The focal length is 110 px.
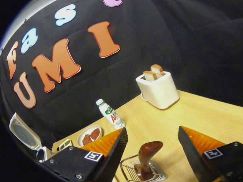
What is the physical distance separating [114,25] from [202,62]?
2.483ft

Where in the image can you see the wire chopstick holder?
(131, 170)

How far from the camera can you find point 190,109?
0.348 metres

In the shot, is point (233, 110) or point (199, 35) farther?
point (199, 35)

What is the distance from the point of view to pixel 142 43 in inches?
29.04

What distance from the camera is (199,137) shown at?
8.9 centimetres

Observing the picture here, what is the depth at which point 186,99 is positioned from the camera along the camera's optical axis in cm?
40.5

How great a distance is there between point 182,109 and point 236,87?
537 millimetres

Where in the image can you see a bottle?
[110, 114]

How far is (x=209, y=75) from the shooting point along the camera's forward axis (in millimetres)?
599

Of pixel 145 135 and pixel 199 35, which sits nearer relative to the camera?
pixel 145 135

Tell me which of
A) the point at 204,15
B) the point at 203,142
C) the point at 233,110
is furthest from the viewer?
the point at 204,15

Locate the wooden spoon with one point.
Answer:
[146,158]

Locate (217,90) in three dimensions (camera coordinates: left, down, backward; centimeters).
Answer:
(-73.5, 1.2, -57.7)

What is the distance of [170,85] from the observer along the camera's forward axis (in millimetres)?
393

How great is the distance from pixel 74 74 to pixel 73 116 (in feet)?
1.247

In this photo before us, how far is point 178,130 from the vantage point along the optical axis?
1.004 feet

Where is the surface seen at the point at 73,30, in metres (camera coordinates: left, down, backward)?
(0.405, -0.482, -0.609)

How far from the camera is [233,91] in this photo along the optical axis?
0.440m

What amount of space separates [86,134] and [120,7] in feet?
3.575

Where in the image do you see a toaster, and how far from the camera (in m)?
[158, 90], 0.392 m
